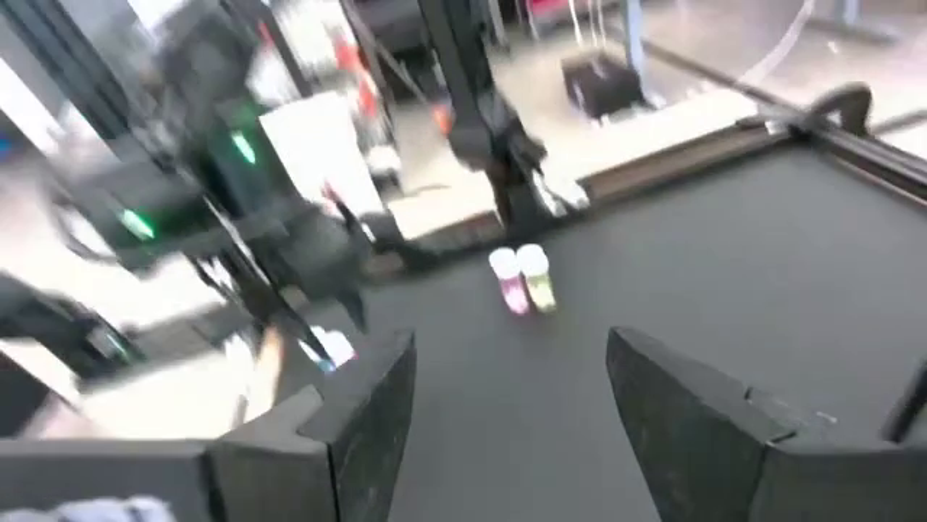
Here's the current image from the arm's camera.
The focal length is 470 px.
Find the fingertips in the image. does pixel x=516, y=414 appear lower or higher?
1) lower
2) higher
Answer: 1
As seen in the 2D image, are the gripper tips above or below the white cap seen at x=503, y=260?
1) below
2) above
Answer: 1
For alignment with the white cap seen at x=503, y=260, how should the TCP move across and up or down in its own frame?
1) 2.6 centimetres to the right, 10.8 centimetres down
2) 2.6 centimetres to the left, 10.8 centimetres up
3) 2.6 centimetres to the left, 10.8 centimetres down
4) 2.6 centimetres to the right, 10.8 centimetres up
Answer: 1
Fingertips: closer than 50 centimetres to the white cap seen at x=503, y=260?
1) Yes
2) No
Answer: 1
